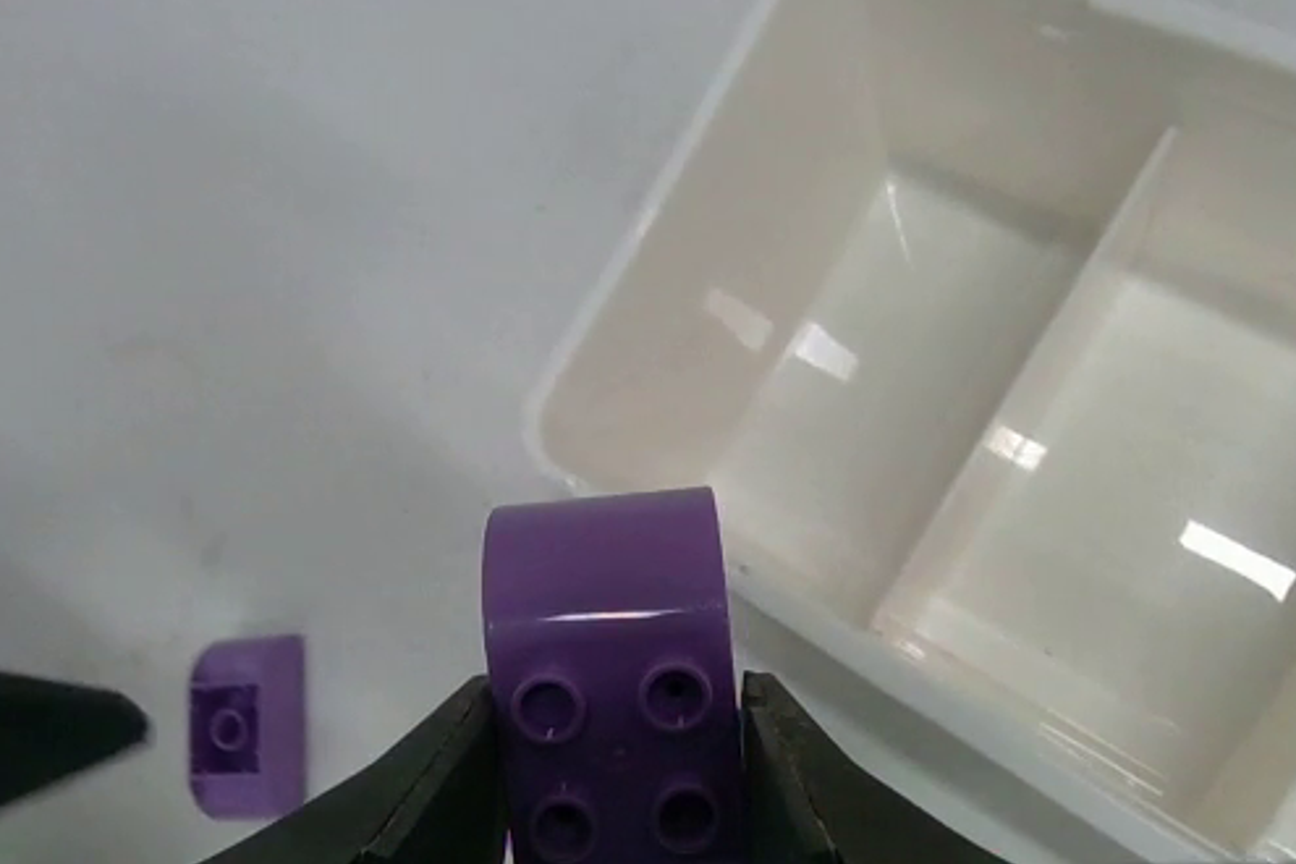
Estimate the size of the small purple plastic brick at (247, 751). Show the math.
Physical span ≈ 5.9 cm
Endpoints: (247, 640), (247, 818)
Span in the image = 818 - 640 = 178 px
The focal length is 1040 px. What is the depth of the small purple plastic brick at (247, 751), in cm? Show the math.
Depth = focal length × physical span / span in the image = 1040 × 5.9 / 178 = 34.5 cm
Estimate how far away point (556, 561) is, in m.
0.134
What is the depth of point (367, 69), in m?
0.378
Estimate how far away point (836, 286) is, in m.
0.307
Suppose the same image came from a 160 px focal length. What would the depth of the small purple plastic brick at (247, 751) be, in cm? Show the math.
Depth = focal length × physical span / span in the image = 160 × 5.9 / 178 = 5.3 cm
